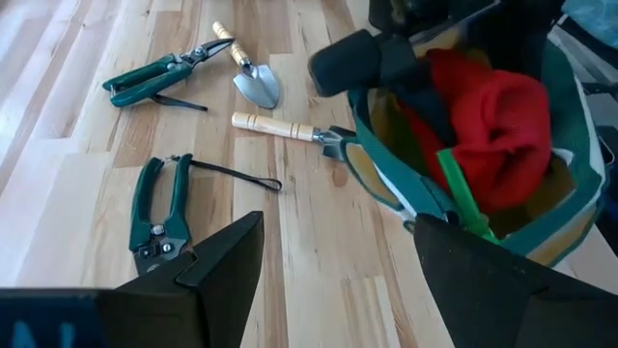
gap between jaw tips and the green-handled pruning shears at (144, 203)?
9.9 in.
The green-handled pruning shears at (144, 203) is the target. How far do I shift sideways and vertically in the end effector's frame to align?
Left by 6.7 in, then down by 2.7 in.
